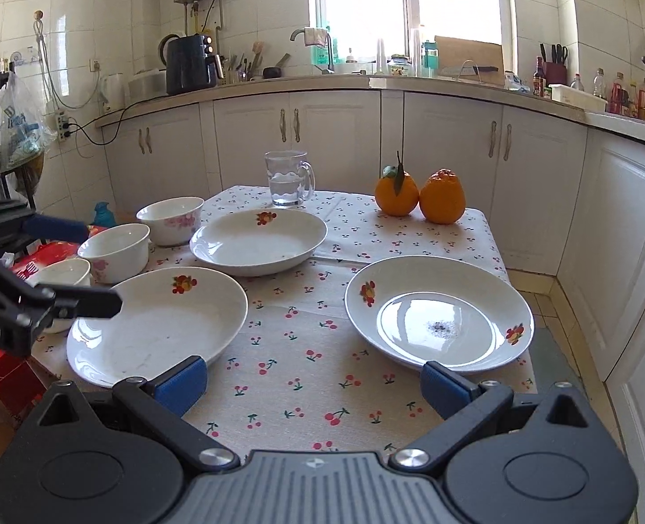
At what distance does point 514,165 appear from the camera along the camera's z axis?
3.565 feet

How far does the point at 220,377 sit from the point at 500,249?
4.325 feet

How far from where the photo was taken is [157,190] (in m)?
1.653

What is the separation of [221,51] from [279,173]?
1.612m

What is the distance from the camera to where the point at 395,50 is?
148.0 cm

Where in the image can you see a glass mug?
[288, 179]

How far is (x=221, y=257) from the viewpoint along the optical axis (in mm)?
434

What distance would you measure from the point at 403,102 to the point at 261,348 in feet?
3.733

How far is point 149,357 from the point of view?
0.263 metres

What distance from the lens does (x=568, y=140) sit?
0.952 metres

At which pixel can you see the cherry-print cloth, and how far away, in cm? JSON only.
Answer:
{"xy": [291, 335], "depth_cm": 29.9}

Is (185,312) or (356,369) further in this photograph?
(185,312)

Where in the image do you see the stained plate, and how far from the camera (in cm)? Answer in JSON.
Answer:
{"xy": [438, 313], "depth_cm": 31.2}

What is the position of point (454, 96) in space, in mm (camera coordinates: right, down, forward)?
(485, -617, 1050)

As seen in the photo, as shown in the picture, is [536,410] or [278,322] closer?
[536,410]

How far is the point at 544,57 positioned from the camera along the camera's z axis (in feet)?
3.686

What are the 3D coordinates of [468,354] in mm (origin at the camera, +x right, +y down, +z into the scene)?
(126, 78, 257)

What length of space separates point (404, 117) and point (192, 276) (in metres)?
1.083

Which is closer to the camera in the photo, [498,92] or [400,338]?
[400,338]

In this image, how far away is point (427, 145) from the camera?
1175 mm
